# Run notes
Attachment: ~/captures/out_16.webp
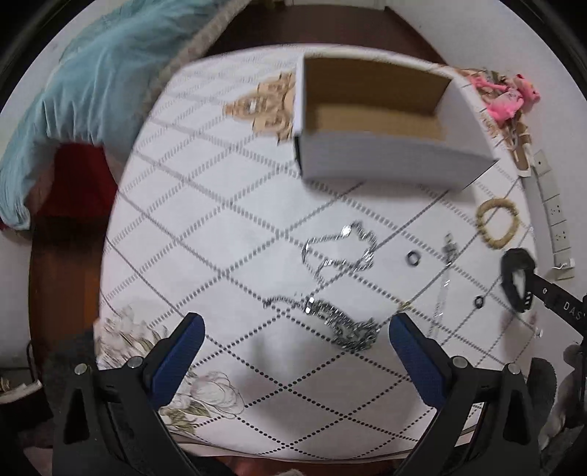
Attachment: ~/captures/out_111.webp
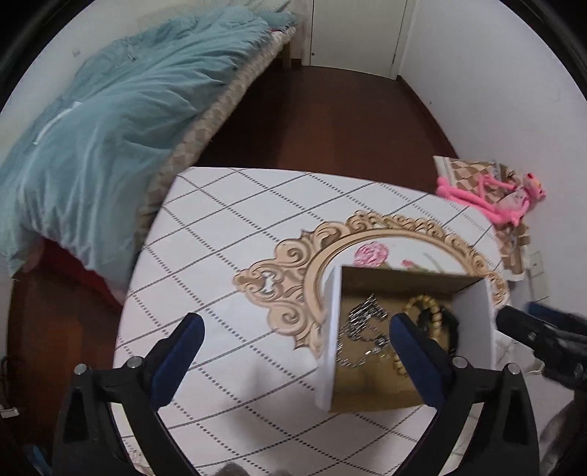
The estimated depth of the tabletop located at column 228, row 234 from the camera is 273 mm.
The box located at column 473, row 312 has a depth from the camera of 188 mm.
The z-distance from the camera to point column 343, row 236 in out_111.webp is 276 mm.
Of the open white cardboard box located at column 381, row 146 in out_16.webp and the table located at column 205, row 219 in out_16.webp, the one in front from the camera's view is the open white cardboard box.
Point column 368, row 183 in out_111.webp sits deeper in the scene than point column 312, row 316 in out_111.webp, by 86 mm.
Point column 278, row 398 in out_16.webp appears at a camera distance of 166 mm.
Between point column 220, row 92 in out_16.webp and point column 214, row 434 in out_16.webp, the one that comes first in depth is point column 214, row 434 in out_16.webp.
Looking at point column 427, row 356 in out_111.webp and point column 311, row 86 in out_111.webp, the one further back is point column 311, row 86 in out_111.webp.
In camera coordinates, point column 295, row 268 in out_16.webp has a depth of 190 mm.
